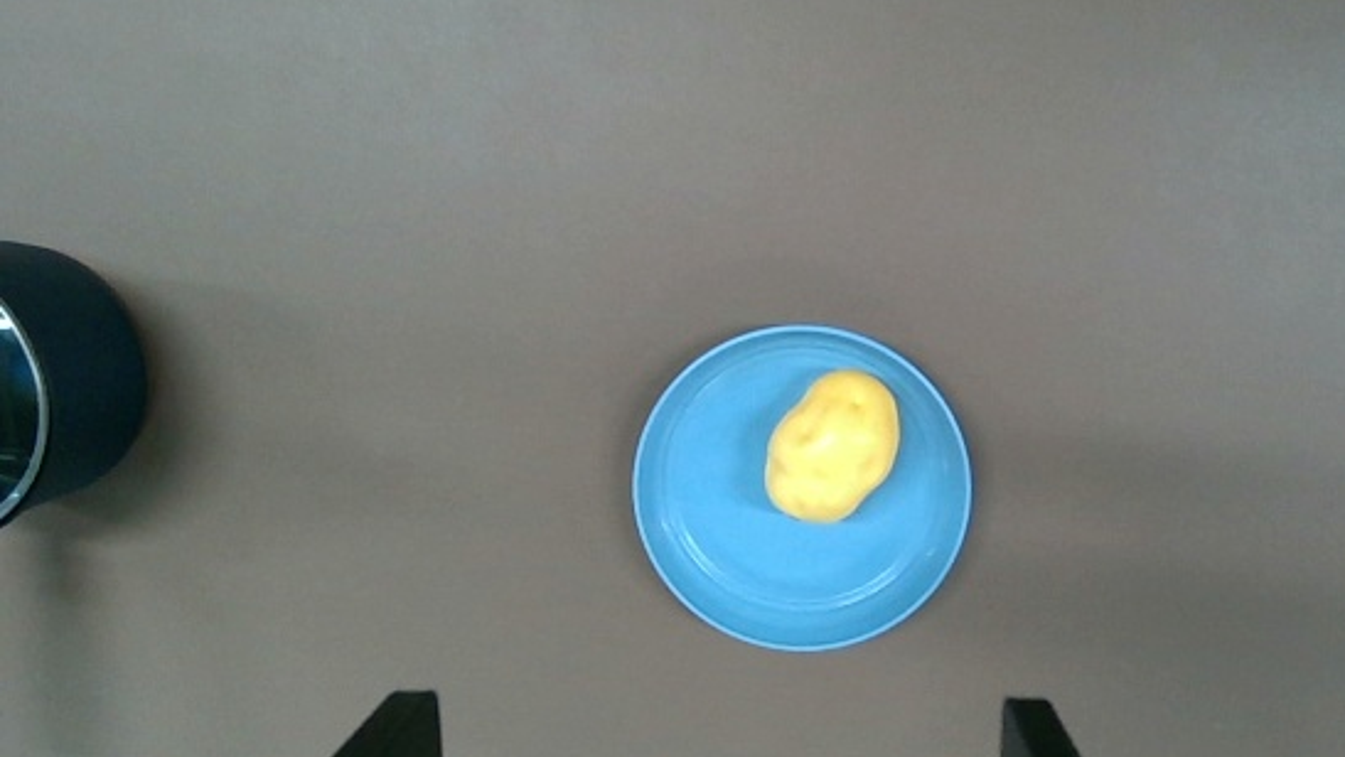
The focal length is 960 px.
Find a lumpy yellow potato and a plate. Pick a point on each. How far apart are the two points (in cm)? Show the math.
Lumpy yellow potato: pixel (832, 446), depth ≈ 52.5 cm
Plate: pixel (778, 581), depth ≈ 58.2 cm
Gap across the image ≈ 9.2 cm
Depth gap = 58.2 - 52.5 = 5.7 cm
Distance = sqrt(gap across the image^2 + depth gap^2) = sqrt(9.2^2 + 5.7^2) = 10.8 cm
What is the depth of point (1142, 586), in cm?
58.5
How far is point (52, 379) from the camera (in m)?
0.509
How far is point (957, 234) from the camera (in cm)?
55.4
